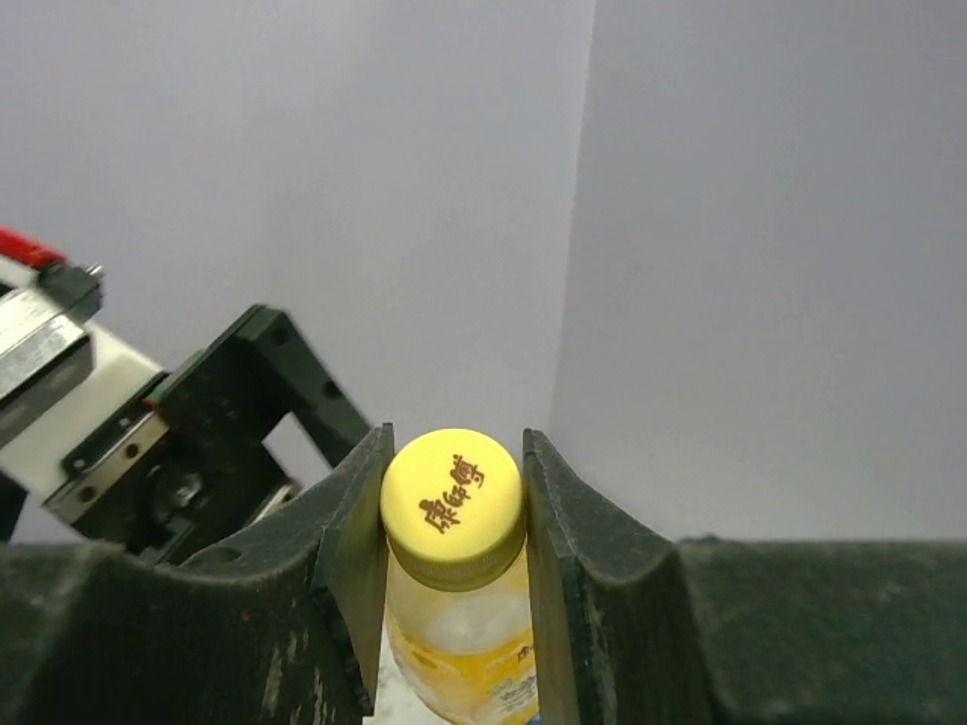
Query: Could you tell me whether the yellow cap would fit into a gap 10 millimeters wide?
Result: No.
